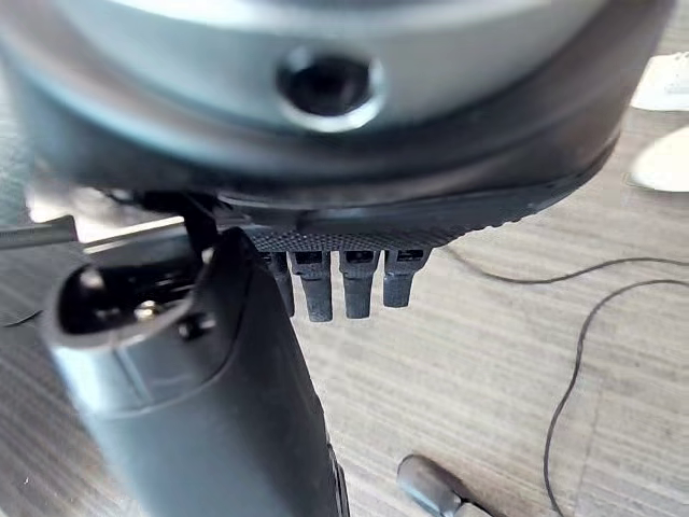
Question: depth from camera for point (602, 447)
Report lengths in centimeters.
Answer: 51.9 cm.

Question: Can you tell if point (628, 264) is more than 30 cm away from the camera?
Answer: Yes.

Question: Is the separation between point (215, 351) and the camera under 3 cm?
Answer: No.

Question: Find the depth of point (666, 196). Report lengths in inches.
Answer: 23.6 in.

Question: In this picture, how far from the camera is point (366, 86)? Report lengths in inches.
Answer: 1.9 in.

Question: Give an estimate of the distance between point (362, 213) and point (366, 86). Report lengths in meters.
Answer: 0.025 m.

